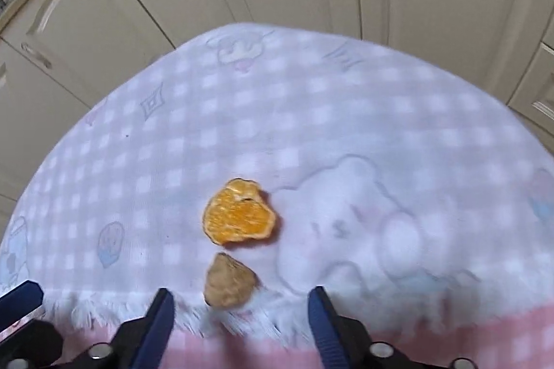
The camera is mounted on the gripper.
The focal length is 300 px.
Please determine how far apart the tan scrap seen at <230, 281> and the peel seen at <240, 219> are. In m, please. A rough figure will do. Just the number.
0.03
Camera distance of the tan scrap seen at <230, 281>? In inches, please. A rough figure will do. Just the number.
5
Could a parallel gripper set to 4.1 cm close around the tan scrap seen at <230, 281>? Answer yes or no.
Yes.
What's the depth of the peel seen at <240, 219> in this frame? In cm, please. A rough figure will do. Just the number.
15
